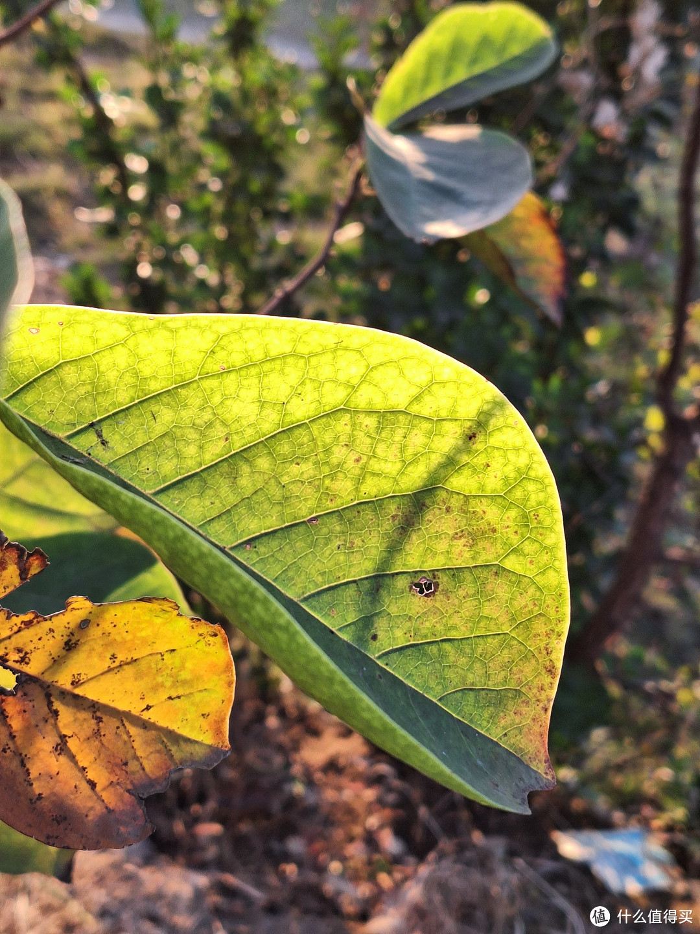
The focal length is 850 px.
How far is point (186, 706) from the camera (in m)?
0.293
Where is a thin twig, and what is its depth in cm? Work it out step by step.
Pixel: (323, 251)
Endpoints: (271, 313), (360, 158)
Apparent size = sqrt((360 - 271)^2 + (313 - 158)^2) = 179 px
Real size ≈ 10.2 cm
Distance = focal length * real size / apparent size = 850 * 10.2 / 179 = 48.4 cm
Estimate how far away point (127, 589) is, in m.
0.334
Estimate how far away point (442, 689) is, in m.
0.288
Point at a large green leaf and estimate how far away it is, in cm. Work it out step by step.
Pixel: (445, 178)
Endpoints: (371, 174), (531, 181)
Apparent size = sqrt((531 - 371)^2 + (181 - 174)^2) = 160 px
Real size ≈ 7.2 cm
Distance = focal length * real size / apparent size = 850 * 7.2 / 160 = 38.2 cm
